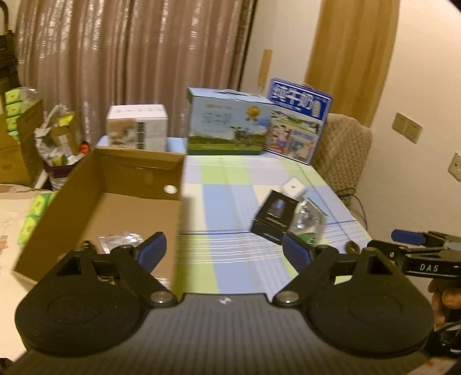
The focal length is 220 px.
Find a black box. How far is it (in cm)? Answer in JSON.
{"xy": [272, 220], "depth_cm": 45.0}
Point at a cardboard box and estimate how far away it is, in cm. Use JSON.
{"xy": [114, 193], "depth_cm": 48.1}
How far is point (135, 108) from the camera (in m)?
0.617
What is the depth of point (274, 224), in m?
0.440
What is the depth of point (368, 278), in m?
0.060
